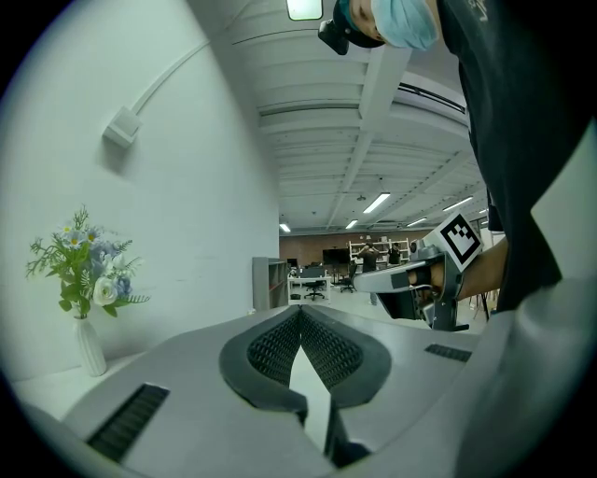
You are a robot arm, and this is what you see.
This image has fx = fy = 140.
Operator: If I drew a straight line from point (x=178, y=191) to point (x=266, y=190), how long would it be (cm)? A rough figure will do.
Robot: It's about 126 cm.
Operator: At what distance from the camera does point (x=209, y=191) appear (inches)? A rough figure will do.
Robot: It's about 25 in away.
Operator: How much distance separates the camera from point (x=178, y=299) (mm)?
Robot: It's about 420 mm away.
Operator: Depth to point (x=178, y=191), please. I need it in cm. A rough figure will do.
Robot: It's 45 cm away.
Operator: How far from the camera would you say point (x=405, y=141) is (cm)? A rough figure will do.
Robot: Point (x=405, y=141) sits about 170 cm away.
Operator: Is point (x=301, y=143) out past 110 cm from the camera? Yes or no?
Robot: yes
